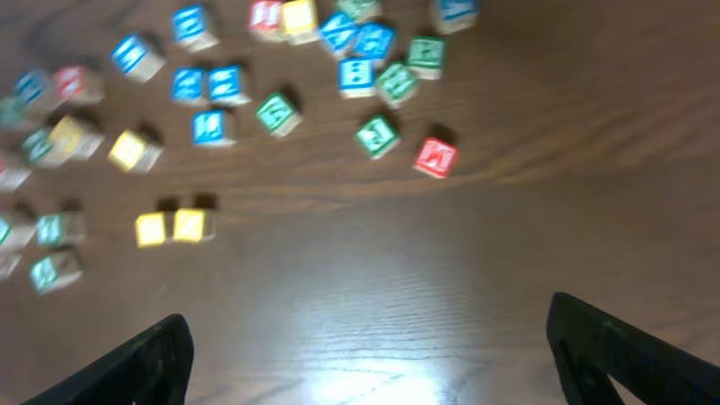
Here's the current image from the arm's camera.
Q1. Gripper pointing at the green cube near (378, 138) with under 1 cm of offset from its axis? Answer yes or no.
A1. no

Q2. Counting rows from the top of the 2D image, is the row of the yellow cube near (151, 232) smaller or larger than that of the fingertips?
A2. smaller

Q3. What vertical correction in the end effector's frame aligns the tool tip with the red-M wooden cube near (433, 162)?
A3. down by 3.8 cm

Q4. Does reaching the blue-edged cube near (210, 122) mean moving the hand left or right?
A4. left

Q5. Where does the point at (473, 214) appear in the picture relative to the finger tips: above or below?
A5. above

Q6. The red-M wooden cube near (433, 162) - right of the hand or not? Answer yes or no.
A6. yes

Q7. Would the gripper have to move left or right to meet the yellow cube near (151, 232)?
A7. left

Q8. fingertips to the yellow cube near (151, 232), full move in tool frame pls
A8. left by 21.7 cm, down by 11.7 cm, forward by 25.9 cm

